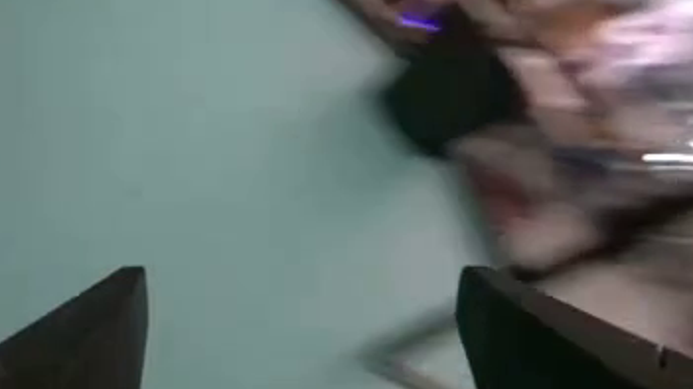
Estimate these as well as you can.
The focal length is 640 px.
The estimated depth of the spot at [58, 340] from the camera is 71 millimeters.
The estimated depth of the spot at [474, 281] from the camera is 105 millimeters.
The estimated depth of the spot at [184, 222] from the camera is 230 millimeters.
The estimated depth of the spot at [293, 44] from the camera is 432 millimeters.
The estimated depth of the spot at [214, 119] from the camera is 289 millimeters.
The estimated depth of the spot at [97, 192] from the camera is 201 millimeters.
